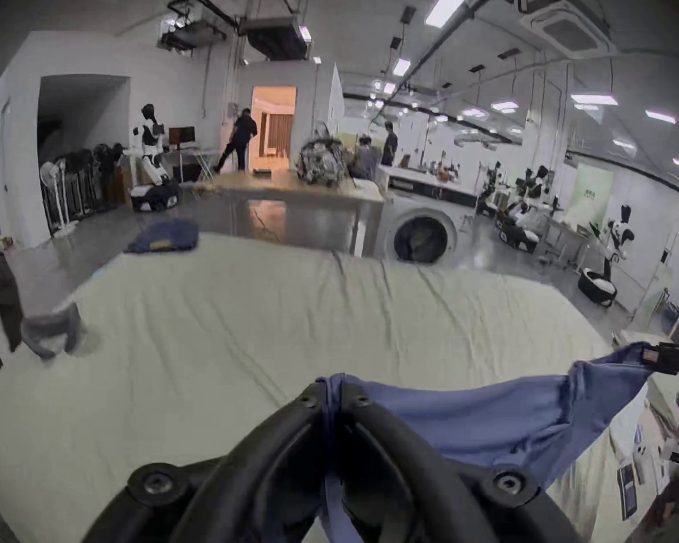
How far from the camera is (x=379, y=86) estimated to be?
579.6cm

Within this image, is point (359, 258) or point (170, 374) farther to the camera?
point (359, 258)

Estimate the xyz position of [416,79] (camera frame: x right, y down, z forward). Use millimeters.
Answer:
(2347, -5693, 5553)

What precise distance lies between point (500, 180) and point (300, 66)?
590.4 centimetres

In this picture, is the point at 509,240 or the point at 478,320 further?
the point at 509,240

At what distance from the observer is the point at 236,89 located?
4527mm

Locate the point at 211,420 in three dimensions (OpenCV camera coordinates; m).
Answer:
(-0.203, 0.238, 0.304)

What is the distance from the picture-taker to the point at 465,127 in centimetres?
563.1

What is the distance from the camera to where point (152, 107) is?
216.5 centimetres

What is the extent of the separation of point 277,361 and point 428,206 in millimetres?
1223

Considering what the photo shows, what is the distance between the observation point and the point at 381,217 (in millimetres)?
1387

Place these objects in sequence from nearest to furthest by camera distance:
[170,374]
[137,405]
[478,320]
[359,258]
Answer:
[137,405] < [170,374] < [478,320] < [359,258]

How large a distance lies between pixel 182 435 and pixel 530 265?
4266mm

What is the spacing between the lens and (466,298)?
2.461ft

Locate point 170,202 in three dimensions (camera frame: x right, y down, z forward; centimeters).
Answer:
(-241.5, -100.7, 284.7)

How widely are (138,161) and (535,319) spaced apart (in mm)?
5578

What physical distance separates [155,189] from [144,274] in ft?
9.915

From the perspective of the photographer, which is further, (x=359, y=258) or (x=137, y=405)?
(x=359, y=258)

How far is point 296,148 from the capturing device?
560.7 centimetres

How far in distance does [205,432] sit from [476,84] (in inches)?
350.83

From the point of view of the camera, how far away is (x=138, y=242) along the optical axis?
67.8 centimetres

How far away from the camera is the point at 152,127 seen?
223.8cm

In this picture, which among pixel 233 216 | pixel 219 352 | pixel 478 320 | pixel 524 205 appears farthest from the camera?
pixel 524 205
